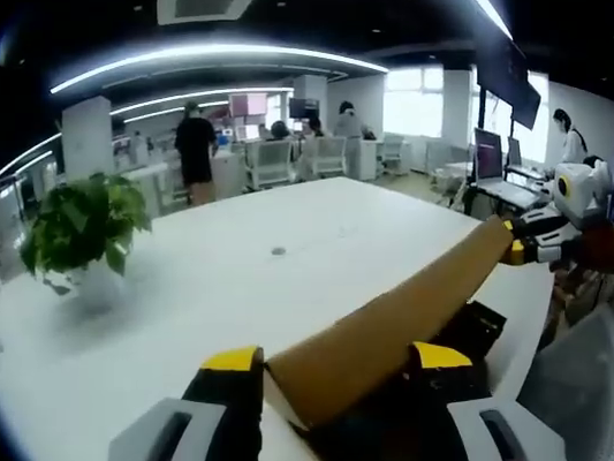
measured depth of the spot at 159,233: 78 centimeters
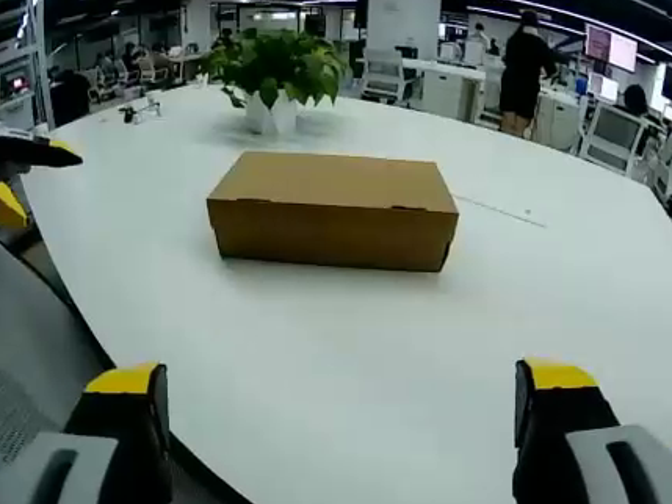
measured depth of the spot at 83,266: 38 centimeters
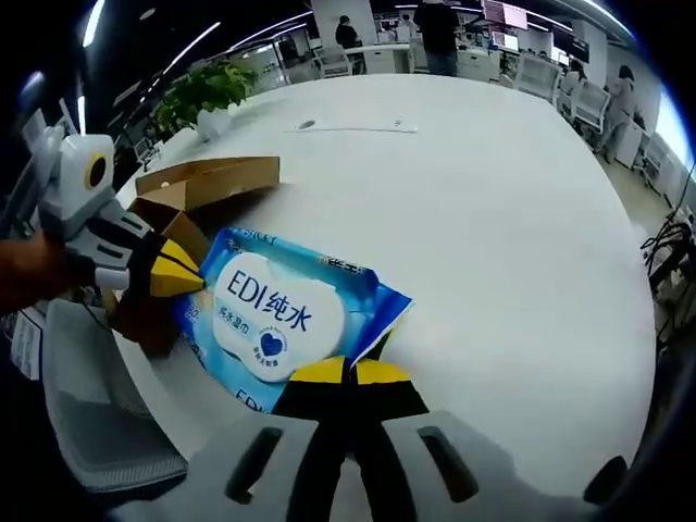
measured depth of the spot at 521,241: 19 centimeters
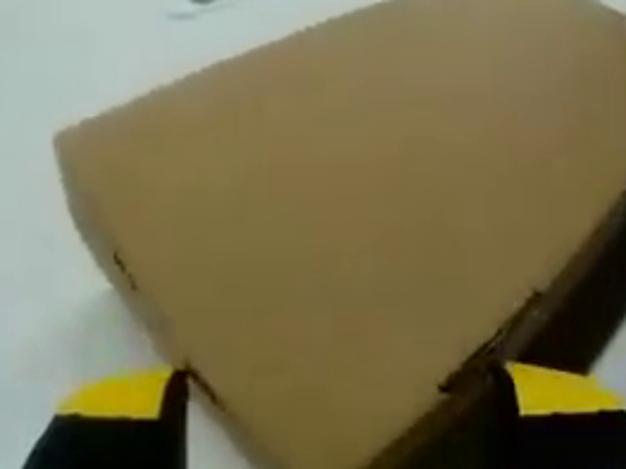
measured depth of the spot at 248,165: 15 centimeters
